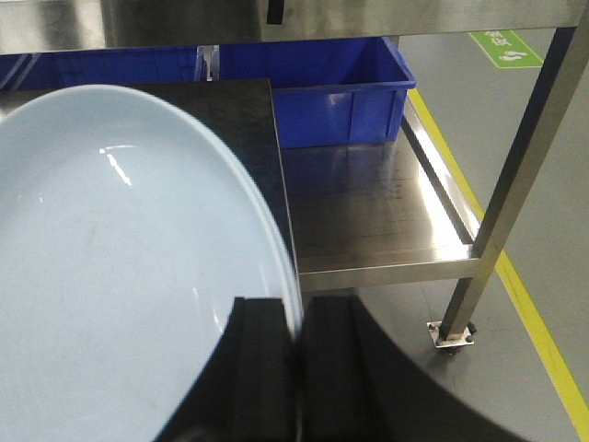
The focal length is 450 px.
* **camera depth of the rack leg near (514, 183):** 0.766 m
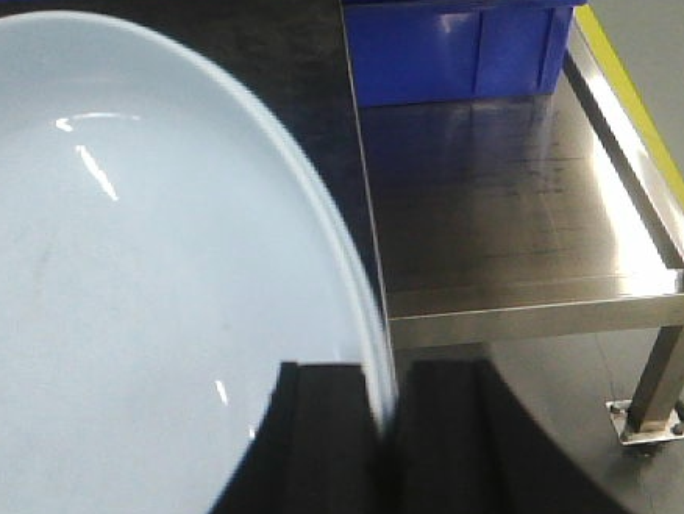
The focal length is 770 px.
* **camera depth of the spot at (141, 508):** 0.182 m
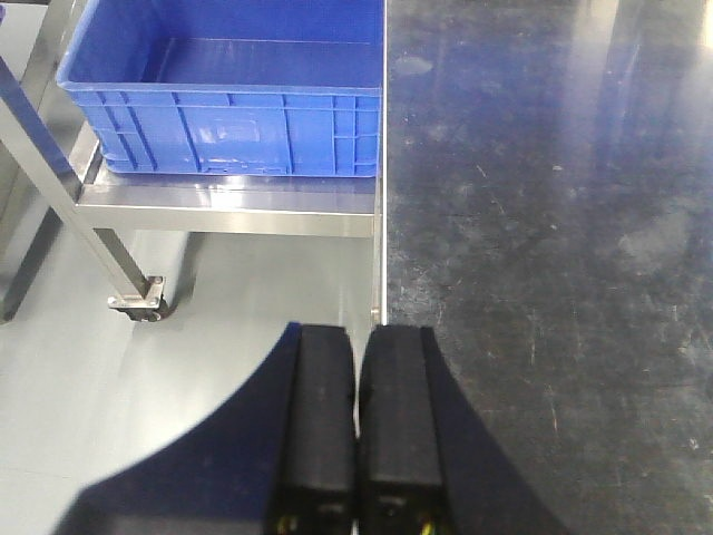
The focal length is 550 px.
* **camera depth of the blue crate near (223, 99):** 0.701 m
